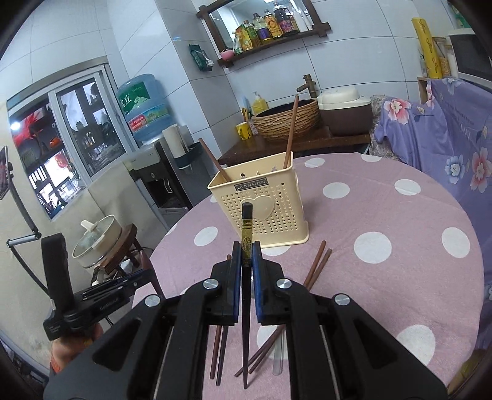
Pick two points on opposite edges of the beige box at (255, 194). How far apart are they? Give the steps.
Actual span ≈ 16.6 cm
Edges: (248, 161), (266, 247)
Span in the image = √((266 - 248)² + (247 - 161)²) = 88 px
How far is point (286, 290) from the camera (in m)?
0.070
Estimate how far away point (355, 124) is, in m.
0.612
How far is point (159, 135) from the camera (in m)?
0.937
